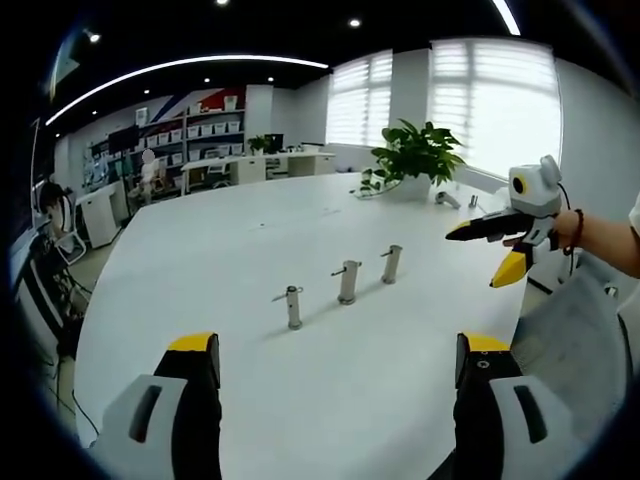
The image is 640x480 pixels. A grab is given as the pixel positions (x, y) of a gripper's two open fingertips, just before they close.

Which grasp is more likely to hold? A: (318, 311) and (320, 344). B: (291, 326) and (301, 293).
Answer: B

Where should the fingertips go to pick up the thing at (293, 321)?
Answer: [[283, 302], [302, 313]]

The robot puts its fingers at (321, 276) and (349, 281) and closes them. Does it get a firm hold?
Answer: No

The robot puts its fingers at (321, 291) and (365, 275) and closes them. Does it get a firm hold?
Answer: Yes

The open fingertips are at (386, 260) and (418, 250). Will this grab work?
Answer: No

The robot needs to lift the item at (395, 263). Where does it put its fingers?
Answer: [[377, 259], [403, 272]]

